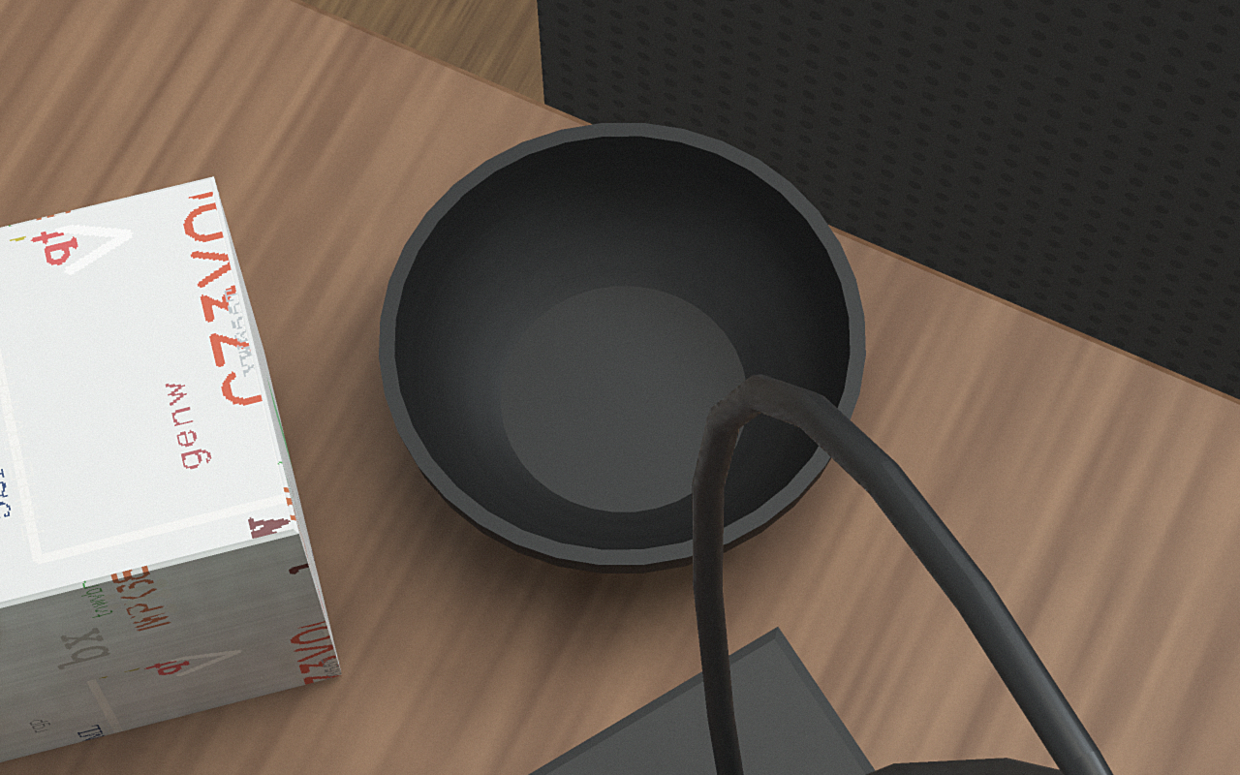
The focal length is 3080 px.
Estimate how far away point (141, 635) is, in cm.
54.5
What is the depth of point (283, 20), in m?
0.650
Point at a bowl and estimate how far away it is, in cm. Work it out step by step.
Position in the image: (614, 341)
Opposite edges: (440, 494), (785, 180)
Size in pixels = sqrt((785 - 440)^2 + (494 - 180)^2) = 466 px
True size: about 9.2 cm
Depth = focal length * true size / size in pixels = 3080 * 9.2 / 466 = 60.8 cm
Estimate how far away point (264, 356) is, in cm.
61.1
